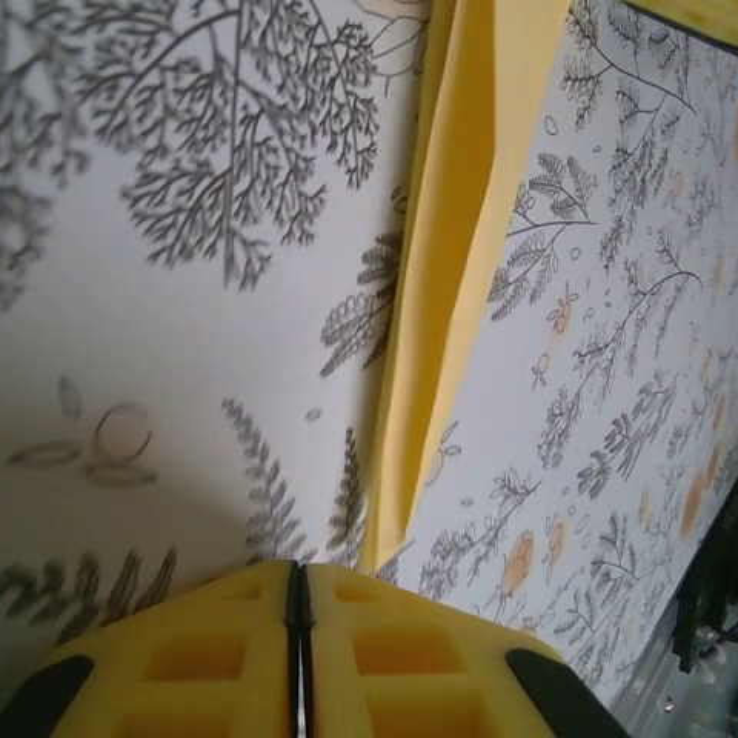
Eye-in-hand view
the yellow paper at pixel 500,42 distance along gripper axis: 5 centimetres
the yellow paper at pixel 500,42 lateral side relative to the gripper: Right
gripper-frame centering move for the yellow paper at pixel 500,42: Right: 3 centimetres, then up: 8 centimetres
